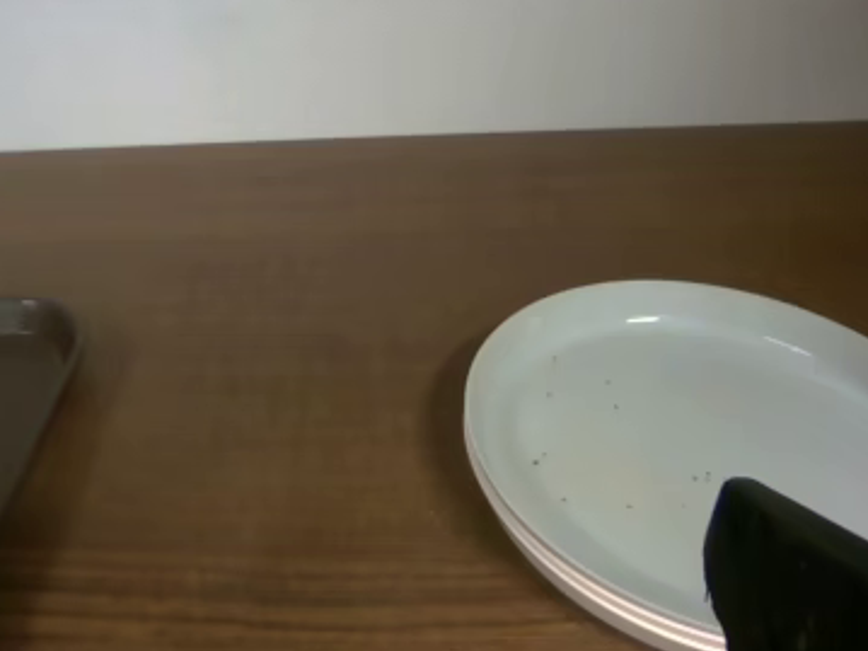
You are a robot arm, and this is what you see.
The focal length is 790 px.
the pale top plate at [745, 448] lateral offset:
16.7 centimetres to the right
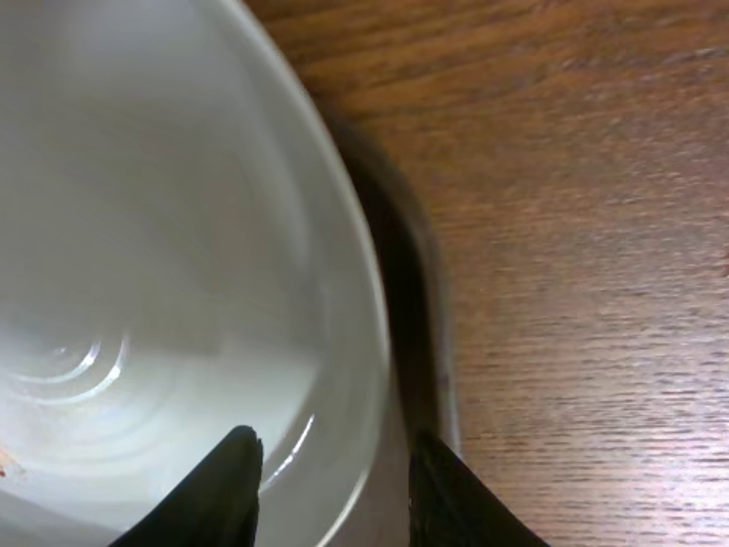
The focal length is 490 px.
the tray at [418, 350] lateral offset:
2.1 centimetres to the right
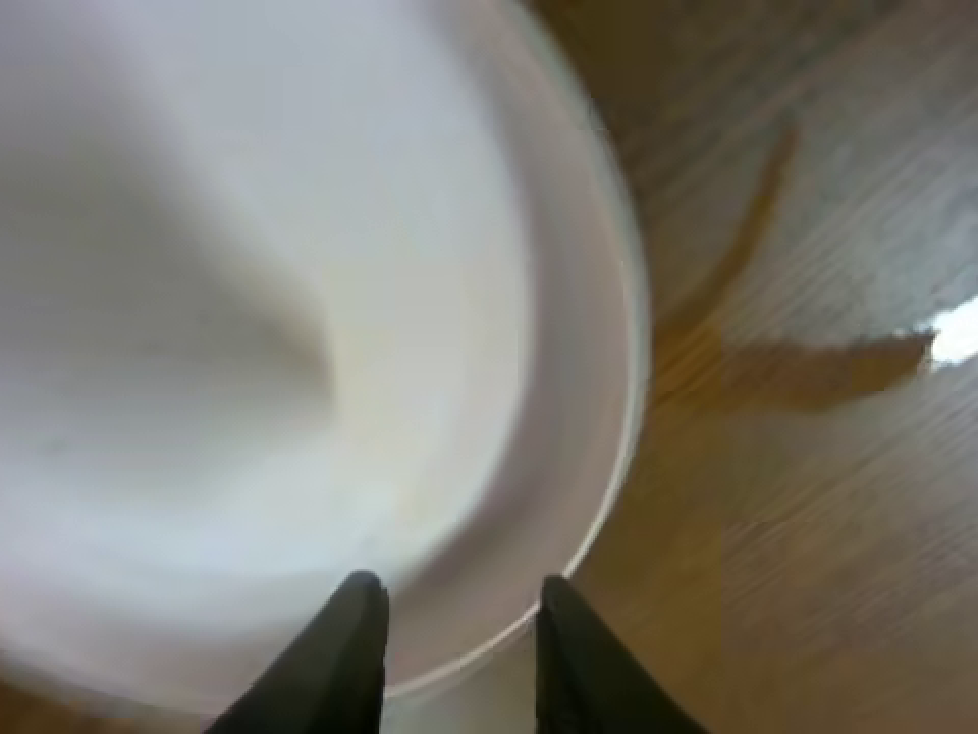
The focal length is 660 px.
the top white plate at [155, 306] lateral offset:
7.0 centimetres to the left
